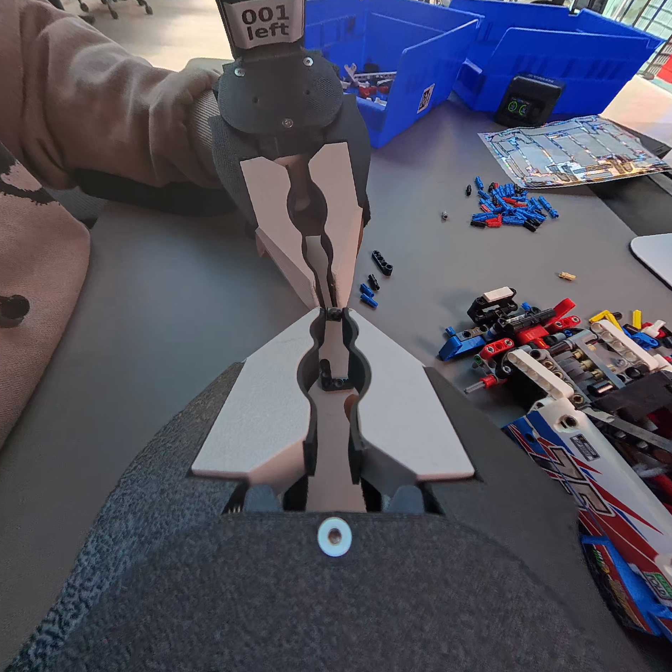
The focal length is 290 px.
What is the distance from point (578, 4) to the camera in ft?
8.275

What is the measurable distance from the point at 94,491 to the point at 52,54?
0.341 metres

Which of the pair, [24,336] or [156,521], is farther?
[24,336]

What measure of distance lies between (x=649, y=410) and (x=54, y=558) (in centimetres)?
30.9

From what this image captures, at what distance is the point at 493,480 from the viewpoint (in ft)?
0.204

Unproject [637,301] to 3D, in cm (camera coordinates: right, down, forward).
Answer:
(28.5, -3.2, 26.8)

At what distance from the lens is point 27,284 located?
19.0cm

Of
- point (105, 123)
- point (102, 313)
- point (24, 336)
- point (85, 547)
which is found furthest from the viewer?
point (105, 123)

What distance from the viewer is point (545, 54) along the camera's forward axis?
436 mm

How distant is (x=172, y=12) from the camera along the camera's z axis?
10.605 ft

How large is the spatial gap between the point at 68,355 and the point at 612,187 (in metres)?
0.627

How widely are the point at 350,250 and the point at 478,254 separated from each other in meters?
0.189

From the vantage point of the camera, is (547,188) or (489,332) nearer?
(489,332)

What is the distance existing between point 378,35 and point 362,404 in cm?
71.6

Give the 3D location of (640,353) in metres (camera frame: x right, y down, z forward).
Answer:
(0.188, 0.011, 0.175)

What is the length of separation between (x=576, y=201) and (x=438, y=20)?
1.263ft

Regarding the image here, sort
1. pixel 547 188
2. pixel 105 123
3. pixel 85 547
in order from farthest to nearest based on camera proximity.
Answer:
pixel 547 188 > pixel 105 123 > pixel 85 547

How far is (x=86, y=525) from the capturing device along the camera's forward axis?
0.148 m

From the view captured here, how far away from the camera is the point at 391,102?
0.341m

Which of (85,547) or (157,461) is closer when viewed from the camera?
(157,461)

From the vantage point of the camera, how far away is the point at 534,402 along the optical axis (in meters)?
0.186

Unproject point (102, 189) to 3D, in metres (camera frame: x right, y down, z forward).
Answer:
(-0.233, -0.147, 0.289)

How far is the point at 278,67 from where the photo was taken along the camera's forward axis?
0.167 m
